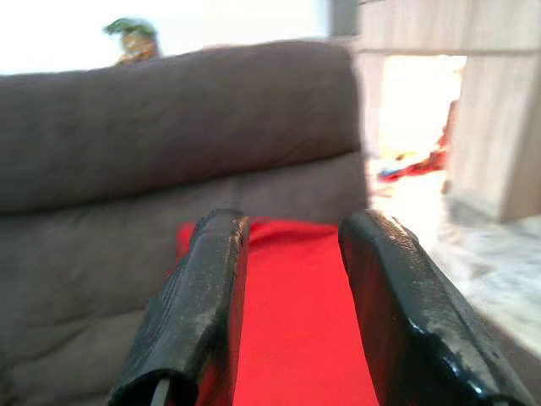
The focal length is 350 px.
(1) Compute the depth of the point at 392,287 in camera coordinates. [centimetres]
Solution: 6.3
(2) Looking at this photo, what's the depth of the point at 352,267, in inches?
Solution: 3.5
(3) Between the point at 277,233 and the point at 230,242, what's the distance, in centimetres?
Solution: 51.5
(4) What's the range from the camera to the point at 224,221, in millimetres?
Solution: 81
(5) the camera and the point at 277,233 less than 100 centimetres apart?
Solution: yes
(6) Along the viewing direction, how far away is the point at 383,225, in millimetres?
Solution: 79
